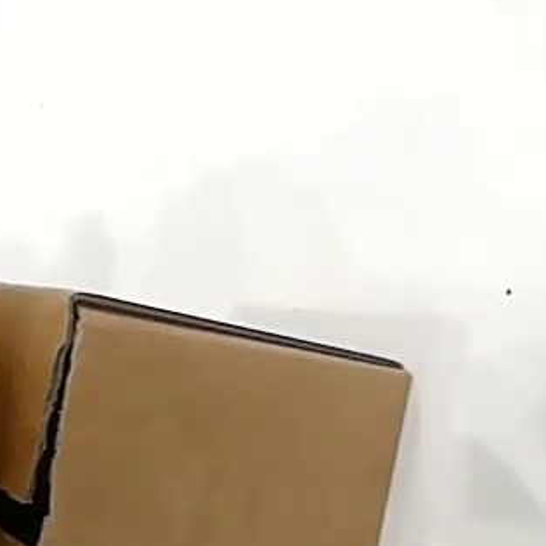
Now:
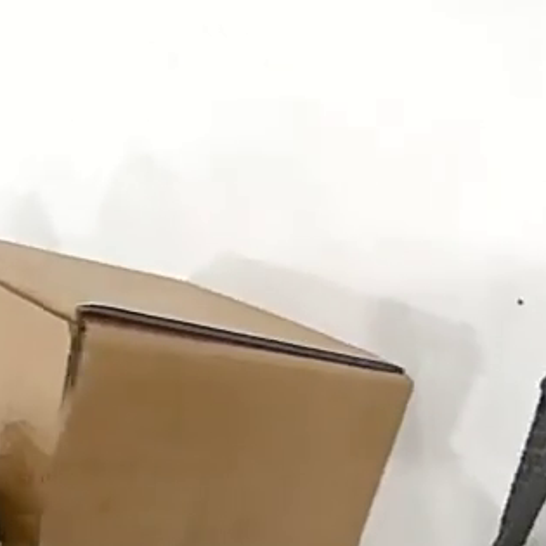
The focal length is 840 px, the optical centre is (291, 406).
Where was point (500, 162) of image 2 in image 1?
[496, 170]
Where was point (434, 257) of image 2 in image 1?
[438, 262]
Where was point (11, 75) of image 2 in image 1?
[76, 122]
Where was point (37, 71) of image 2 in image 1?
[99, 118]
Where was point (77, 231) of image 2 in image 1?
[130, 260]
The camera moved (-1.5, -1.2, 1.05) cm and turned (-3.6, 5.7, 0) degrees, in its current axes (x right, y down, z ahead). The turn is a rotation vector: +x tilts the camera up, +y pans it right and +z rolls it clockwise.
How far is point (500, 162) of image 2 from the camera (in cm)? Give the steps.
Same point in image 1: (496, 170)
Lens distortion: small
Without the rotation = (496, 170) rotated by (3.6, -5.7, 0) degrees = (412, 117)
Parallax in x = 412 - 500 = -88 px
Pixels from centre = 412 - 291 = 121 px
Depth = (focal length × move right - pixels from centre × move ahead) / parallax = (840 × (-1.5) - 121 × 1.05) / (-88) = (-1260 - 127.05) / (-88) = -1387.05 / (-88) = 15.8 cm
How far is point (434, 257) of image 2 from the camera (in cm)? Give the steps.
Same point in image 1: (438, 262)
Lens distortion: small
Without the rotation = (438, 262) rotated by (3.6, -5.7, 0) degrees = (354, 209)
Parallax in x = 354 - 434 = -80 px
Pixels from centre = 354 - 291 = 63 px
Depth = (focal length × move right - pixels from centre × move ahead) / parallax = (840 × (-1.5) - 63 × 1.05) / (-80) = (-1260 - 66.15) / (-80) = -1326.15 / (-80) = 16.6 cm
